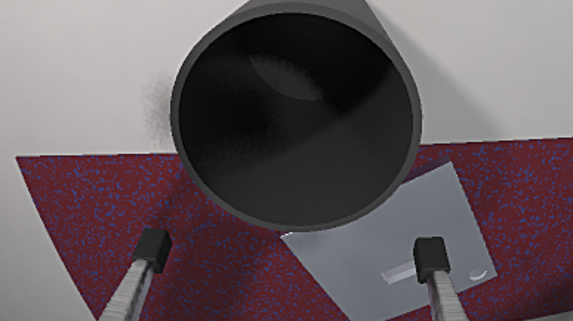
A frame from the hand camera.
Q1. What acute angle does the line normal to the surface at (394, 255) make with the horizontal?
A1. 90°

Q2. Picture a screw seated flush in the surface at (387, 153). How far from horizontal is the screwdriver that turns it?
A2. 0°

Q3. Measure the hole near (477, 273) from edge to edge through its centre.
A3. 1.7 cm

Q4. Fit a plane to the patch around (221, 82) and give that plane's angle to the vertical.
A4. 0°

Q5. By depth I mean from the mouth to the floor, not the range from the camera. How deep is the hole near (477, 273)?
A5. 0.3 cm

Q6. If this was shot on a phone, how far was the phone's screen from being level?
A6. 31°

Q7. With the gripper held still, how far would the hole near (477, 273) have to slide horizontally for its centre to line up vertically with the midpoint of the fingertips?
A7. 24.0 cm

